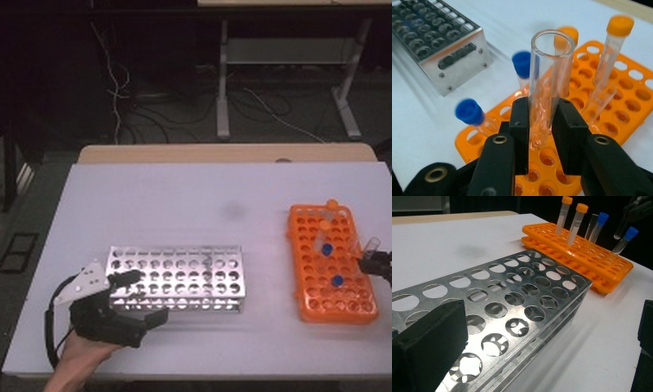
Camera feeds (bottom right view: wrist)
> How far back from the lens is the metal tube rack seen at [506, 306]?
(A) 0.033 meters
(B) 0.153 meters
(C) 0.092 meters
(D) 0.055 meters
B
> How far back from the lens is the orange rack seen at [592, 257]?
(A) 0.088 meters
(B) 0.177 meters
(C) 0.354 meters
C
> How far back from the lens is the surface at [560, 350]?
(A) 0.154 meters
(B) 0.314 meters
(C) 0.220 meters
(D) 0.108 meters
C
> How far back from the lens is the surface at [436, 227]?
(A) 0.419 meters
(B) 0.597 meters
A
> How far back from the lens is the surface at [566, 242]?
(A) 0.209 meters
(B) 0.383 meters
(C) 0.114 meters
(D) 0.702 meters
B
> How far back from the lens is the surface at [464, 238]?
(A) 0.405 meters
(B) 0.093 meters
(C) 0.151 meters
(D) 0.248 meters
A
